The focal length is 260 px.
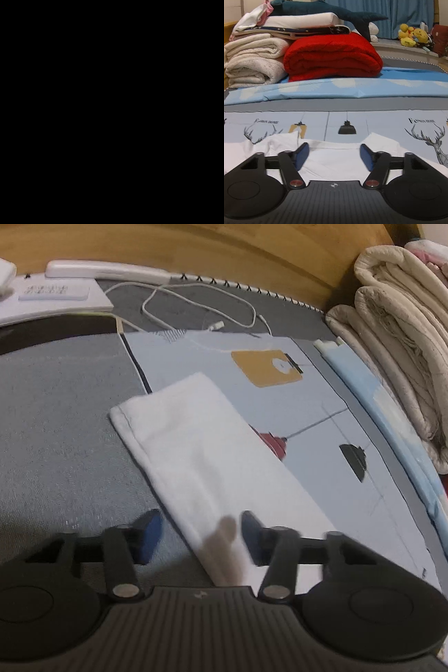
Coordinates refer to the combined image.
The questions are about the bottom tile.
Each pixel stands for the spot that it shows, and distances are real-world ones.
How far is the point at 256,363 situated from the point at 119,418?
20.9cm

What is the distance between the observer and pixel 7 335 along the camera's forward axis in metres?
0.178

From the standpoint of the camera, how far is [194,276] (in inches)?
15.91

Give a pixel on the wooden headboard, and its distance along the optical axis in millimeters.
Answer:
(209, 255), 380 millimeters

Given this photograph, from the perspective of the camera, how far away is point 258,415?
27.3 cm

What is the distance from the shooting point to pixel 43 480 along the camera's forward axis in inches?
5.52

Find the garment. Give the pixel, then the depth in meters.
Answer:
(195, 451), 0.211 meters

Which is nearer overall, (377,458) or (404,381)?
(377,458)

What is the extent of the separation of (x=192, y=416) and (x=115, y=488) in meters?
0.099

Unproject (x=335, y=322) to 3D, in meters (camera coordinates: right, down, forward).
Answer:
(0.320, -0.356, 0.619)

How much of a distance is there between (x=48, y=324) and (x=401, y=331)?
0.728 m

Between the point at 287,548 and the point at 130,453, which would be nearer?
the point at 287,548

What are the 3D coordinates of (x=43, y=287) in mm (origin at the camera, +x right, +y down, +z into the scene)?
(-228, -213, 223)

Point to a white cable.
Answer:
(216, 326)

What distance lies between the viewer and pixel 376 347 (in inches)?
21.95

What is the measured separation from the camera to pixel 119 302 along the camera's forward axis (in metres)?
0.284

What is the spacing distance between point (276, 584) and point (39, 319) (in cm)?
32.2

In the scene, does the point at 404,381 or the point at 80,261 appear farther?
the point at 404,381

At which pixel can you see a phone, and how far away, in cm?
(37, 337), 19.5 cm

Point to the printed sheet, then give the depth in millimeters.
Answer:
(323, 403), 366 millimeters

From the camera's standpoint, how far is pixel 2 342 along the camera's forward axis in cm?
17.1

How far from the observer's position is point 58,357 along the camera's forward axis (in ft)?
0.644
